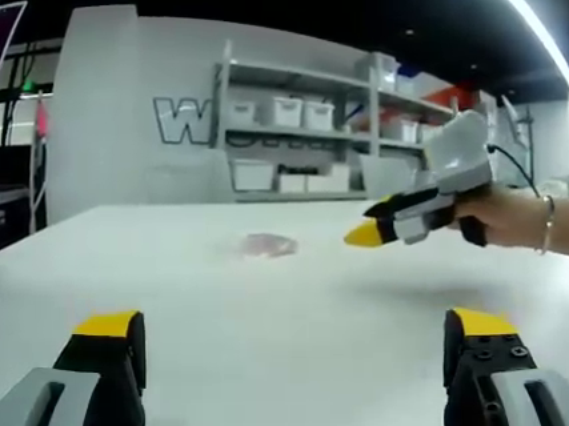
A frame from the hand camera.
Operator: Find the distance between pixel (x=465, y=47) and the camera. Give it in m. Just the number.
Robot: 2.83
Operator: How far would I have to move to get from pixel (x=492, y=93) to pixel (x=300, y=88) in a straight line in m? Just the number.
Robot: 4.32
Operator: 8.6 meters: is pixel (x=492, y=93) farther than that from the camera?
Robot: No
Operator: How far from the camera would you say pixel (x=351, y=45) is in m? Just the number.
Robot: 3.23
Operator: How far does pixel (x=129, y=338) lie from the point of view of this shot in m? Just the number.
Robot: 0.09
